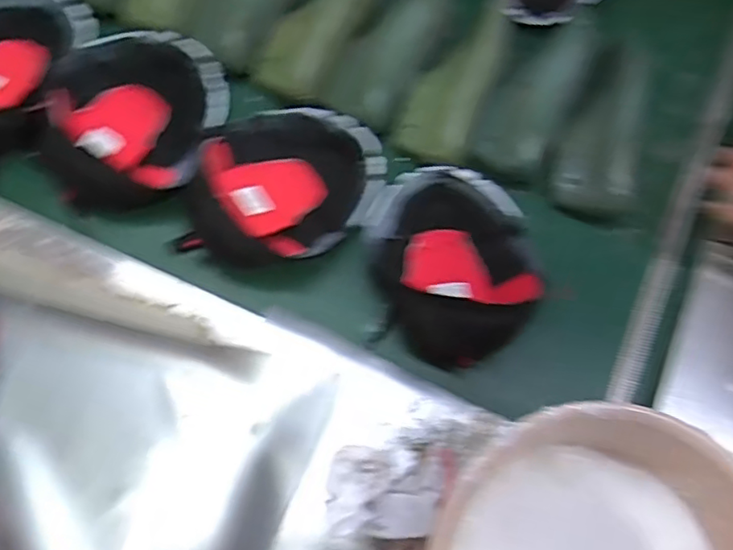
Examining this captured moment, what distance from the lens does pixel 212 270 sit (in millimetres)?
722

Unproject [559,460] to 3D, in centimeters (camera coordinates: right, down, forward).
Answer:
(19.3, 18.5, 59.7)

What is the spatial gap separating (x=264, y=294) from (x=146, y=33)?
0.364 m

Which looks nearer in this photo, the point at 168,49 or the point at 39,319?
the point at 39,319

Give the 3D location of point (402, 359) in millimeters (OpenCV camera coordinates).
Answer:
(41, 95, 675)

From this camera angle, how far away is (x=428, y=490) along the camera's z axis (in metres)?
0.583

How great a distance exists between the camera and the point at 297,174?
2.394 feet

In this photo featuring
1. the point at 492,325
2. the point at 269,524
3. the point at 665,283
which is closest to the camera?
the point at 269,524

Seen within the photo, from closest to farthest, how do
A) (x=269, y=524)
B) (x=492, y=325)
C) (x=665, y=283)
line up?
1. (x=269, y=524)
2. (x=492, y=325)
3. (x=665, y=283)

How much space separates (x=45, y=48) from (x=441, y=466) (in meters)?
0.716

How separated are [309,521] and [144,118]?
507 millimetres

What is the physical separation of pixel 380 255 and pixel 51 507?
0.429m

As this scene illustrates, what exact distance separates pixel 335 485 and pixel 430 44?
0.532m

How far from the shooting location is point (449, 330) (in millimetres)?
653

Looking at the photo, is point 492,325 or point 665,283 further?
point 665,283

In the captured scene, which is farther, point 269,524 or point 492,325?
point 492,325

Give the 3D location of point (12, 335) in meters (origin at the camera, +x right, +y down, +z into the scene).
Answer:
(-0.376, 0.064, 0.648)

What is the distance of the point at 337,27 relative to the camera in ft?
2.476

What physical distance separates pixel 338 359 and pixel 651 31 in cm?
58.9

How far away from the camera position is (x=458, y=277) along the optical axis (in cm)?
68.0

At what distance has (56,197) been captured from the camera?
2.385 feet

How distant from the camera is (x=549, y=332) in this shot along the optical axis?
72.0 centimetres

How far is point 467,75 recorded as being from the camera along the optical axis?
2.378 ft
